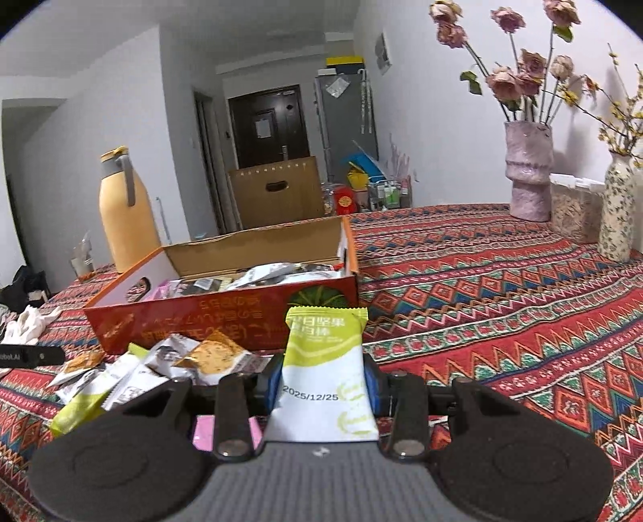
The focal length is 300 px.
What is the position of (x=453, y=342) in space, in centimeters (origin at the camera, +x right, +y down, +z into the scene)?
(12.0, 4.8, 25.2)

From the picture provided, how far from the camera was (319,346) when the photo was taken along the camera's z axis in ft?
0.416

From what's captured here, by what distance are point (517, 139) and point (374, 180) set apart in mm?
2047

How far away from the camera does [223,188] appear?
3.852m

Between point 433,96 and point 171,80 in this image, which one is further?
point 171,80

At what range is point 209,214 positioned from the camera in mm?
3304

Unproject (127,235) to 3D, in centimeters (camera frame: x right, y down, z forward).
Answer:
(-46.5, -13.0, 59.4)

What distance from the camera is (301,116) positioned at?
13.713ft

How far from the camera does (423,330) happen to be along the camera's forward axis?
0.912ft

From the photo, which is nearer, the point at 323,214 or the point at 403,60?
the point at 323,214

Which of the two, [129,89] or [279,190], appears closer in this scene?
[279,190]

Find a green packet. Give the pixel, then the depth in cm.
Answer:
[326,361], 11.6 cm

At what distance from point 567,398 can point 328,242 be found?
1.265 feet

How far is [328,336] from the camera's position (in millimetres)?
133

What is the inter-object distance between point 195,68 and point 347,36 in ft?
6.319

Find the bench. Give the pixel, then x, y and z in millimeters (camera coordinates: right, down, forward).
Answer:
(502, 301), at (205, 14, 297)

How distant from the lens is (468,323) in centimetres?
27.3

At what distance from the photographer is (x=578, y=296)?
0.888 ft

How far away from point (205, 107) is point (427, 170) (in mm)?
3306

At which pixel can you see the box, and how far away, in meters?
(225, 321), 0.269 meters
